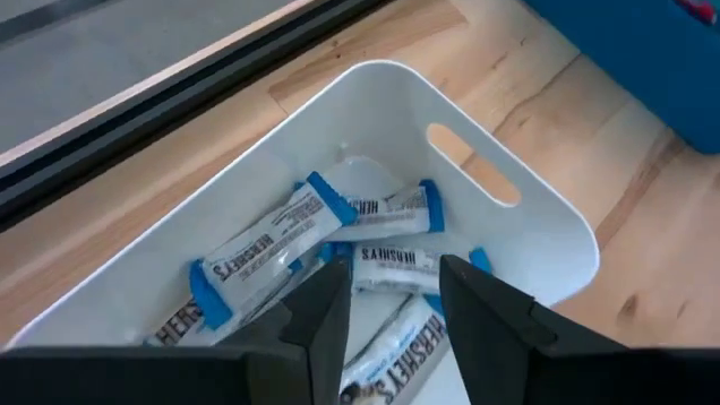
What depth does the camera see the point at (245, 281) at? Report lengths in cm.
17.4 cm
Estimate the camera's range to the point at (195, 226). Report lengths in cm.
14.9 cm
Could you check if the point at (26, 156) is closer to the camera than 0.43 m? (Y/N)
Y
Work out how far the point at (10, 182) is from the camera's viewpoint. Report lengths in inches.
7.5 in
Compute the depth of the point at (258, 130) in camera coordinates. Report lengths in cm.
23.7 cm
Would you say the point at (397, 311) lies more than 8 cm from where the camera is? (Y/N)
Y
